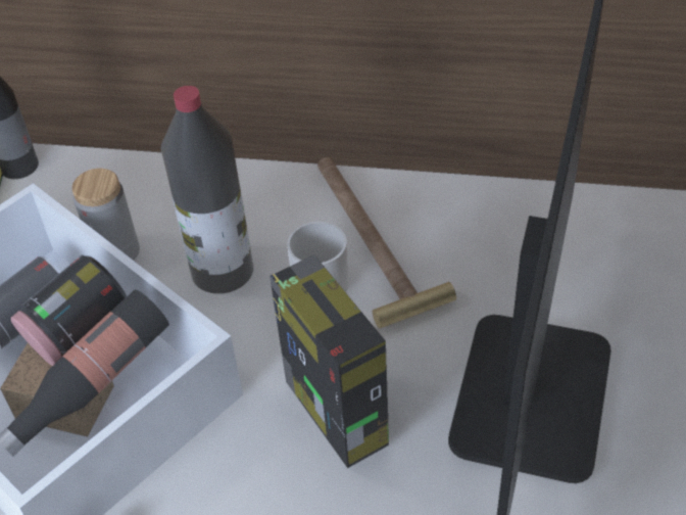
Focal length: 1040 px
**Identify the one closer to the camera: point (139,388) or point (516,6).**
point (139,388)

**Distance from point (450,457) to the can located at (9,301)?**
0.58 m

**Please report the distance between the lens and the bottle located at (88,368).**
1.17 m

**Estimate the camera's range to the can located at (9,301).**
1.30 m

